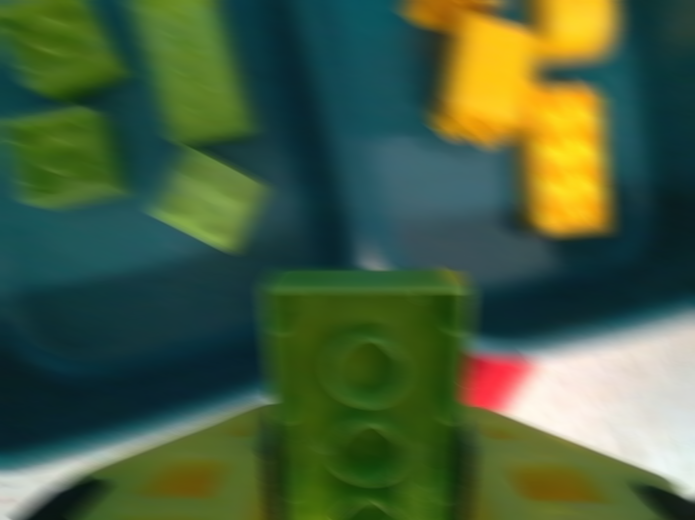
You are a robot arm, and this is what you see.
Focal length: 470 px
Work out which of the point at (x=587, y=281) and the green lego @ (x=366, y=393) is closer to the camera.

the green lego @ (x=366, y=393)

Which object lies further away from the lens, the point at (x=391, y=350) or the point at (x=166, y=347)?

the point at (x=166, y=347)

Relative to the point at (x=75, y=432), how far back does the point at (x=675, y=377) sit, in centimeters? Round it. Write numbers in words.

nine centimetres

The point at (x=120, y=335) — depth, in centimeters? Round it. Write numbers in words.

twenty centimetres

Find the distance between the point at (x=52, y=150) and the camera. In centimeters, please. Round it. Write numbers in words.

eighteen centimetres

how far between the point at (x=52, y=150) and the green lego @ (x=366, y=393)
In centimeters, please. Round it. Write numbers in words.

seventeen centimetres

